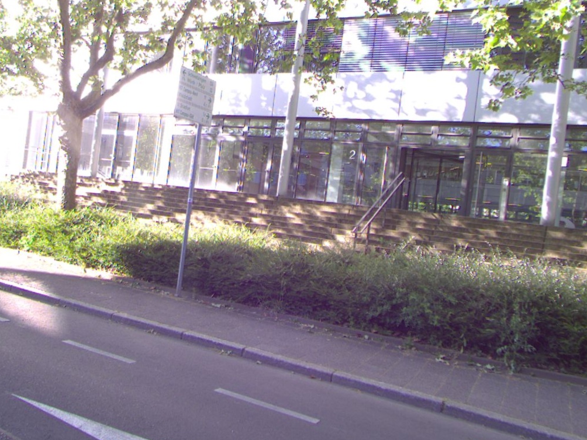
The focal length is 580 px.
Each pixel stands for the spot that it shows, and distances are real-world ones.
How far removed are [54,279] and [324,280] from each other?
14.8 ft

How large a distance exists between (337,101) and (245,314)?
1488 centimetres

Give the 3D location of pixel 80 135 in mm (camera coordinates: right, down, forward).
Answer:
(-4617, -1757, 11978)

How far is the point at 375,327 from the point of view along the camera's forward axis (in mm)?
8398

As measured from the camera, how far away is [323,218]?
1696cm

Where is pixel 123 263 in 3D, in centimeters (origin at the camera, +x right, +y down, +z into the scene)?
(-308, 77, 1015)

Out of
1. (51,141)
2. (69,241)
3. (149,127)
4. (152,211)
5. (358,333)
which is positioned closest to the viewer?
(358,333)

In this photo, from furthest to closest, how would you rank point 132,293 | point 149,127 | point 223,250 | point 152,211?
point 149,127
point 152,211
point 223,250
point 132,293

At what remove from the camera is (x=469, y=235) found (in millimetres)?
15464

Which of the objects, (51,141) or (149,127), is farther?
(149,127)

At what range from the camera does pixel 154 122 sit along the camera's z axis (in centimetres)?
3168

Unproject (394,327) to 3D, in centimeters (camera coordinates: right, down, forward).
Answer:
(137, 143, 834)

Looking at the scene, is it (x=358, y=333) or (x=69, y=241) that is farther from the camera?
(x=69, y=241)

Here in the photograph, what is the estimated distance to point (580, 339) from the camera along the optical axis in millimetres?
7385

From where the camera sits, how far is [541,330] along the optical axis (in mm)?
7497

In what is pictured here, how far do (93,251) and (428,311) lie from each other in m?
6.05

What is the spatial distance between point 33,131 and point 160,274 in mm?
23697

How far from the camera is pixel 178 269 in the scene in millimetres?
9712

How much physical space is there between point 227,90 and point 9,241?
47.2ft

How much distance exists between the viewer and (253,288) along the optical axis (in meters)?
9.05

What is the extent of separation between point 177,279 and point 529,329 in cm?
527

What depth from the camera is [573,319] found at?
7453 millimetres

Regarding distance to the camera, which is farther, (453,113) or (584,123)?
(453,113)
